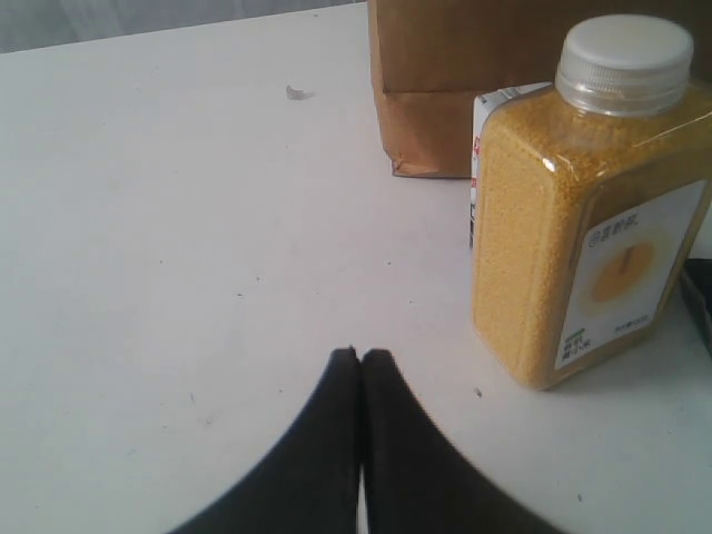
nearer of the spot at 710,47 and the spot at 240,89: The spot at 710,47
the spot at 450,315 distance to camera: 27 centimetres
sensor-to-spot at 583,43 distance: 16 centimetres
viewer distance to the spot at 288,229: 33 centimetres
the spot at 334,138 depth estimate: 41 centimetres
